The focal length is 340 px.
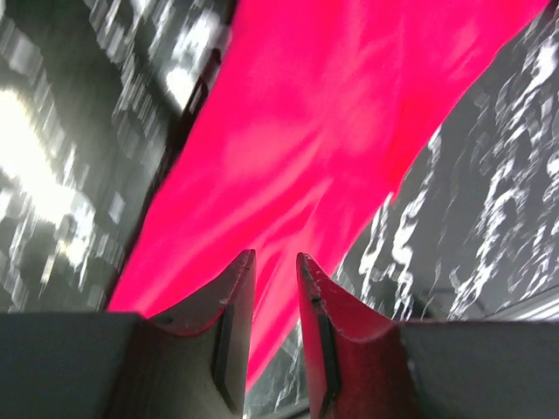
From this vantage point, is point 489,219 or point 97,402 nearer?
point 97,402

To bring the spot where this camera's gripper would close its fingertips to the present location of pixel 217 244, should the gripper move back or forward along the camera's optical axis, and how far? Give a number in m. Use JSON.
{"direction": "forward", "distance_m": 0.094}

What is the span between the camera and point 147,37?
0.593ft

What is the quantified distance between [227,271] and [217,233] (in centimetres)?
13.1

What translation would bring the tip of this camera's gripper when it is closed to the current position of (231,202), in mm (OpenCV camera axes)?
(-31, -27, 83)

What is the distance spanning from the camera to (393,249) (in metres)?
0.345

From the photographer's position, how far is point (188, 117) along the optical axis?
20.8 centimetres

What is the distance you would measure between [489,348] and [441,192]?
0.334 m

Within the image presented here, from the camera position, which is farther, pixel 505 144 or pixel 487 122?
pixel 505 144

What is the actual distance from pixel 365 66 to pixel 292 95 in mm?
59

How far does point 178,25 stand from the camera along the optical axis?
0.603 ft

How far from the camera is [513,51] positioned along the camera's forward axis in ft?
0.945

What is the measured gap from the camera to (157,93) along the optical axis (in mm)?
195

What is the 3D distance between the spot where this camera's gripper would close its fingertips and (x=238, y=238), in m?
0.102

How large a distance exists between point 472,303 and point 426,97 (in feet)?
1.088

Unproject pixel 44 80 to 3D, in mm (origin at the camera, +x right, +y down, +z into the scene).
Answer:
(-120, -67, 172)

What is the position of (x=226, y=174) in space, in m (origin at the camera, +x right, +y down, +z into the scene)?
(-0.035, -0.025, 0.223)

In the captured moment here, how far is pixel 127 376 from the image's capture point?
0.035 meters

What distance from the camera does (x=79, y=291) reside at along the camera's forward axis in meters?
0.232

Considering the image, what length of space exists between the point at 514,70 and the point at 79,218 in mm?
368

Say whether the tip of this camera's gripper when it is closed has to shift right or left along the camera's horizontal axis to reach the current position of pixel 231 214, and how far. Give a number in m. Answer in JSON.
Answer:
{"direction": "left", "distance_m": 0.032}

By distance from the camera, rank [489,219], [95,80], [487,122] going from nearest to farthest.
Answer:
[95,80], [487,122], [489,219]

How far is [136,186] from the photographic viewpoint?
21.4 centimetres

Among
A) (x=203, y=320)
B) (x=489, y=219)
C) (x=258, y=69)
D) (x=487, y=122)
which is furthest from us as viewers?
(x=489, y=219)

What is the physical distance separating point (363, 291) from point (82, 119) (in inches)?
11.56

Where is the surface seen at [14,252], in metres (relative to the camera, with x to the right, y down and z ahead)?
(-0.161, 0.024, 0.203)

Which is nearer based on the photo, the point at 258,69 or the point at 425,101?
the point at 258,69
